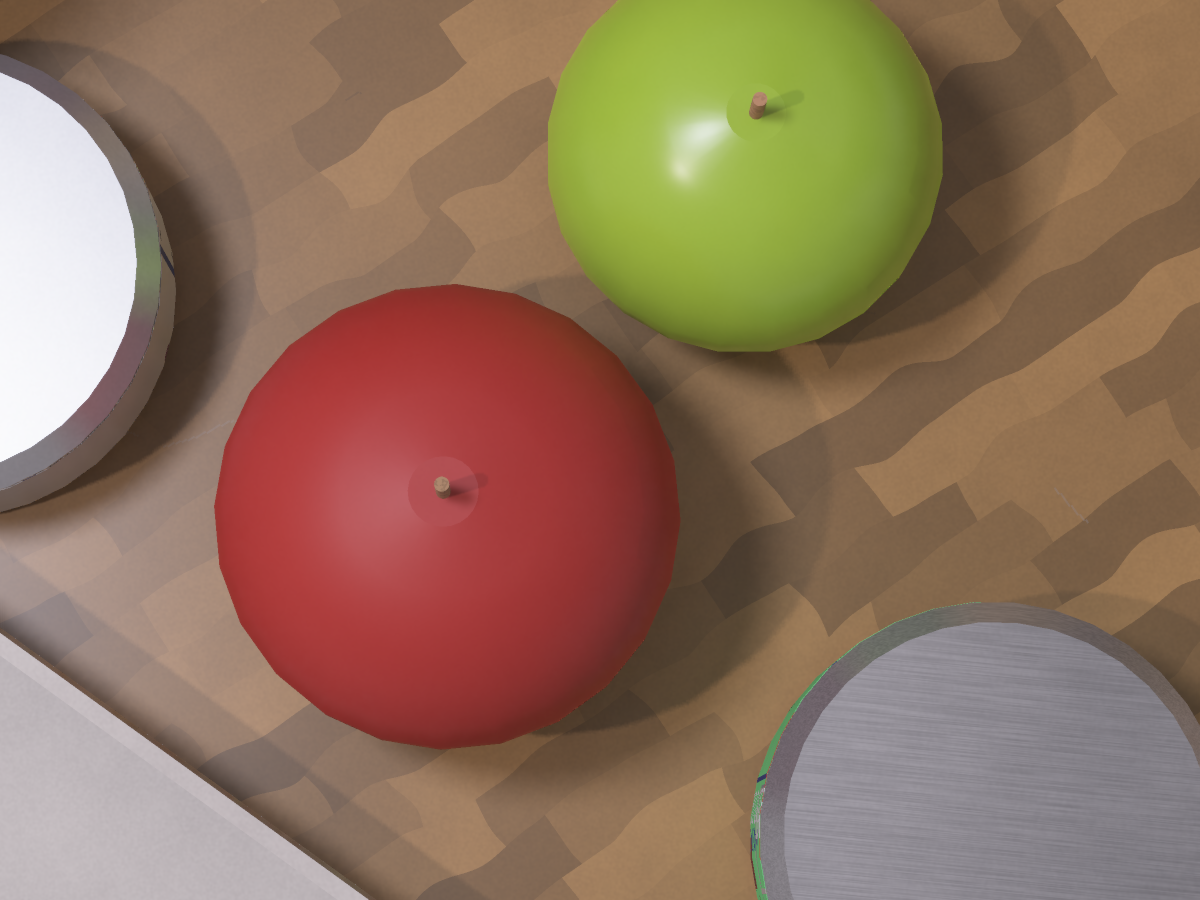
[request] Where along the depth axis is the point at (203, 860), counting from the camera?
[reply] 64.0 cm
[request] Estimate the distance between the camera and the point at (1048, 762).
[reply] 61.3 cm
[request] The point at (203, 860) from the point at (637, 191), distance?
[reply] 15.1 cm
[request] If I'm looking through this camera, how far away is the point at (564, 269)?
[reply] 65.9 cm
[request] How far is the point at (344, 323) from where the picture was taken?
[reply] 59.8 cm
[request] Along the viewing direction, how far away is the point at (658, 582)?
[reply] 60.0 cm
[request] Measure the point at (1048, 762) to the point at (344, 323), straight line.
[reply] 14.8 cm
